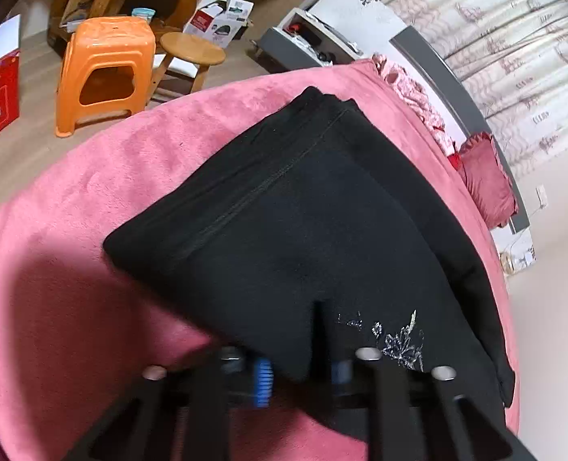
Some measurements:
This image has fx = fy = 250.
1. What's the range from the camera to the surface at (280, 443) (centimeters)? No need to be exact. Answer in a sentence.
The distance between the lens and the surface at (280, 443) is 9 cm.
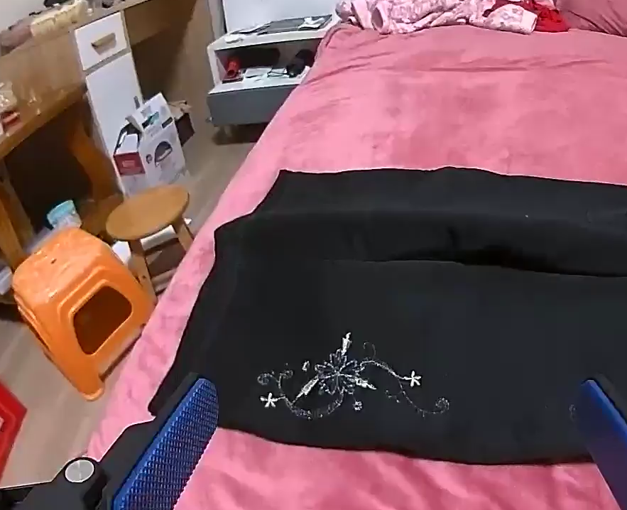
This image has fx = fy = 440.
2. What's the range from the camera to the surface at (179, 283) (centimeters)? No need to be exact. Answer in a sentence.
The distance between the lens and the surface at (179, 283) is 51 cm.
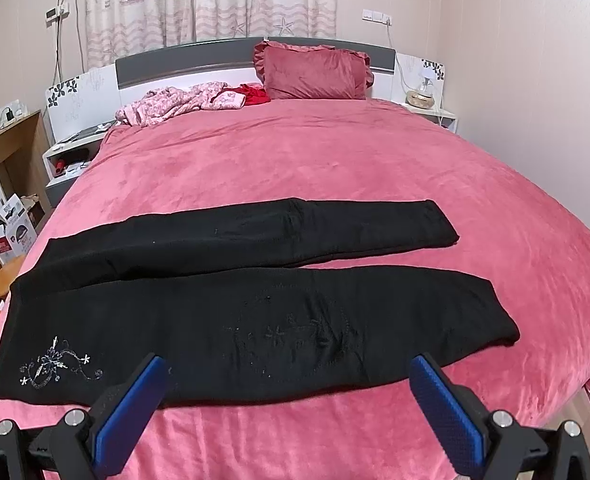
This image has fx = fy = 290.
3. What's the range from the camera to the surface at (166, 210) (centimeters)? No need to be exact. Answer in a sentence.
The distance between the lens and the surface at (166, 210) is 54 cm.
